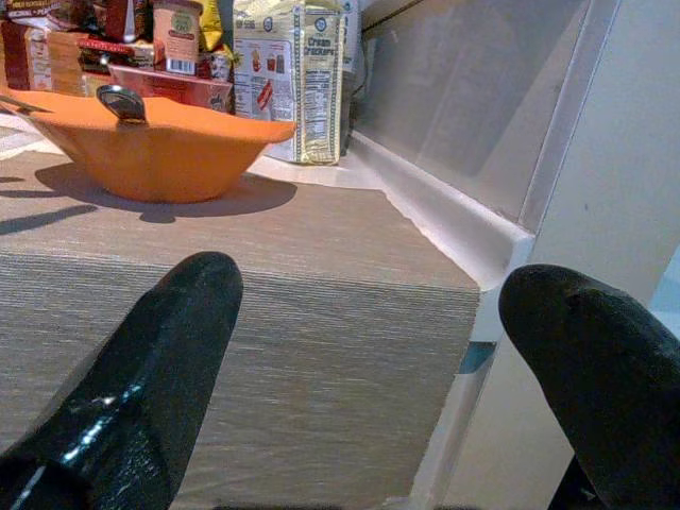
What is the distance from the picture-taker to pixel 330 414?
0.276m

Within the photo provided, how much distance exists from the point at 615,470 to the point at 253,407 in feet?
0.751

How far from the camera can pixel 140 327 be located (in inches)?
2.64

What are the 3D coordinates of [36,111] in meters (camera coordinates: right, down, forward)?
(-0.177, -0.081, 0.248)

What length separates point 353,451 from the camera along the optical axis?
0.969ft

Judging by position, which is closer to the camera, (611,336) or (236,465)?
(611,336)

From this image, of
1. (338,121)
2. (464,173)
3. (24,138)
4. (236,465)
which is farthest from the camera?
(338,121)

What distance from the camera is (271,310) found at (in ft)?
0.774

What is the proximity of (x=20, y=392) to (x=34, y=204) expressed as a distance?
113 mm

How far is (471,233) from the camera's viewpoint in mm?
299

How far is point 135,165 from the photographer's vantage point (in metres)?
0.265

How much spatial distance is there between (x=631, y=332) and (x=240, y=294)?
0.079 meters

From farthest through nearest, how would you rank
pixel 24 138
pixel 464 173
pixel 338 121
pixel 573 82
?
pixel 338 121 → pixel 24 138 → pixel 464 173 → pixel 573 82

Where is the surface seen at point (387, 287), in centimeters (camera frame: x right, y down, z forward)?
(2.6, 2.1, 24.2)

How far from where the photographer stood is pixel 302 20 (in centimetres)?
48.3

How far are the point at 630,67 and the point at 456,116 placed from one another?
0.524 feet

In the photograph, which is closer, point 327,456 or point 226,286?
point 226,286

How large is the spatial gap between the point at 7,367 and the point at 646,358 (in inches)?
11.18

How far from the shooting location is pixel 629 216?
246mm

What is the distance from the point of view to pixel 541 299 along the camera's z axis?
0.088 meters

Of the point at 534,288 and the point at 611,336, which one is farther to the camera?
the point at 534,288

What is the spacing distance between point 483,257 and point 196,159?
19.5cm

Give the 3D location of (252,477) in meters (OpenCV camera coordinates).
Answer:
(-0.062, 0.158, 0.298)
